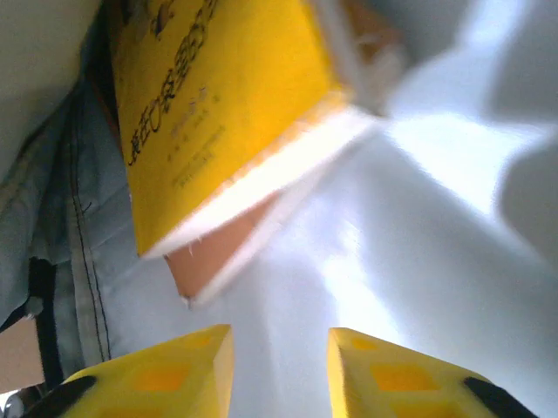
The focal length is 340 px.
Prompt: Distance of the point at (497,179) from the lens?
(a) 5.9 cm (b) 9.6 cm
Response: b

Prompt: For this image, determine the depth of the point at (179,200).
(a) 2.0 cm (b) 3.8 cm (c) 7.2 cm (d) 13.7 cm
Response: d

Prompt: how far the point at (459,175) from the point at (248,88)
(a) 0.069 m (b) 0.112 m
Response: a

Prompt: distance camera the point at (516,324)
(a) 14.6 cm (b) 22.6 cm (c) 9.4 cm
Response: c

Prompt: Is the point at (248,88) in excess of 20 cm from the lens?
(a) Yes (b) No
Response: b

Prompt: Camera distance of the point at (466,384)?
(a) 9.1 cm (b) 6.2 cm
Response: b

